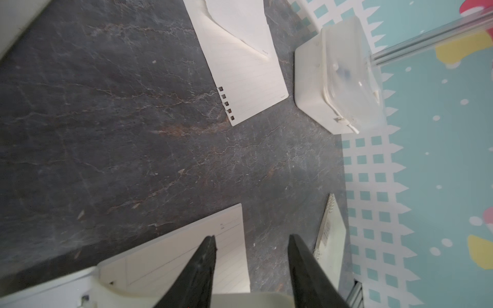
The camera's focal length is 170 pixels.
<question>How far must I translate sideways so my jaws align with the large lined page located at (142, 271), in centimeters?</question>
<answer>Close to 9.0 cm to the left.</answer>
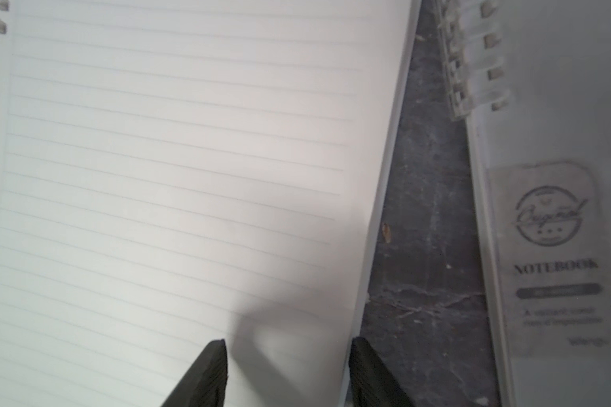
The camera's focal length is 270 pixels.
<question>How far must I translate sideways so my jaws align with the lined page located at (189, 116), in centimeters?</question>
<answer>Close to 4.2 cm to the left.</answer>
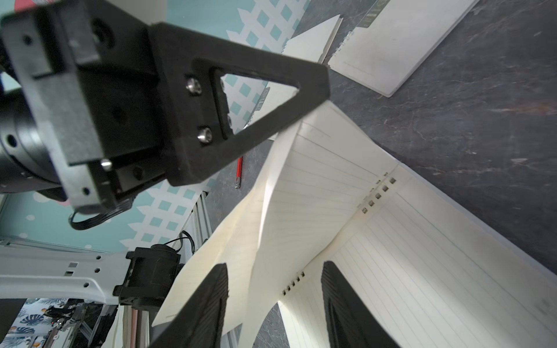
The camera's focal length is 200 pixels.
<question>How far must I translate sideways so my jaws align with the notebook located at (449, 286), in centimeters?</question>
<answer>Close to 12.9 cm to the right.</answer>
